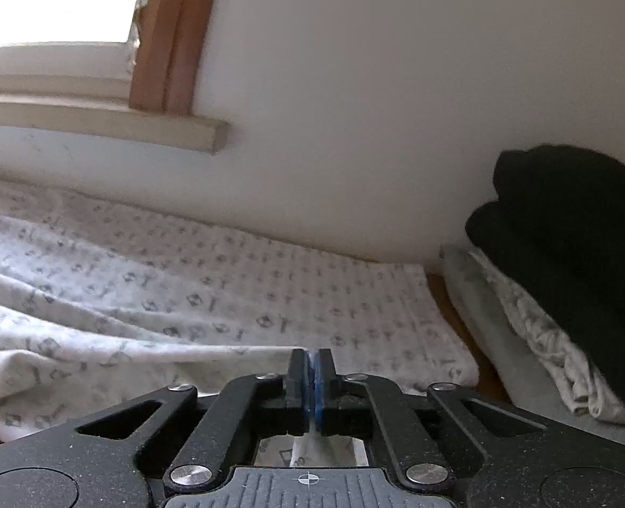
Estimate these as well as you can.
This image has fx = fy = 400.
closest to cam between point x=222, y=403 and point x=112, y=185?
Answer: point x=222, y=403
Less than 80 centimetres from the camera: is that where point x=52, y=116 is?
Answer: yes
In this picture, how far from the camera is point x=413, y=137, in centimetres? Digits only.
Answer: 38
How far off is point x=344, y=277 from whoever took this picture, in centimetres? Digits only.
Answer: 39
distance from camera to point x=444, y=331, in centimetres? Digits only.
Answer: 33
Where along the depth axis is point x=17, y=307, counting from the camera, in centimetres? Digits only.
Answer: 22
